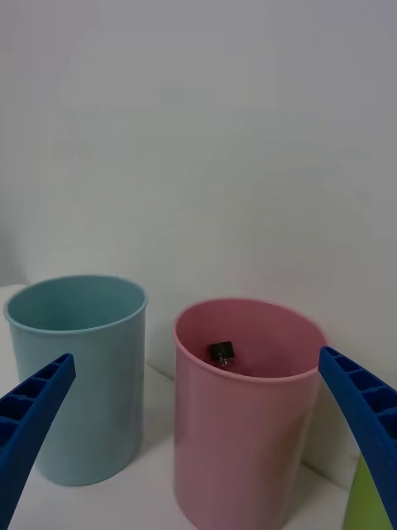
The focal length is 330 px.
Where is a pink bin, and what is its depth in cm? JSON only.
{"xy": [241, 447], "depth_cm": 30.0}
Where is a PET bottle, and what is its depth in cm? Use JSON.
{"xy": [220, 351], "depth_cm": 42.4}
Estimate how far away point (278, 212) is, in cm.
39.0
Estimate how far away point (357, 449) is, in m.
0.39
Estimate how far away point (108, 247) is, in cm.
62.8
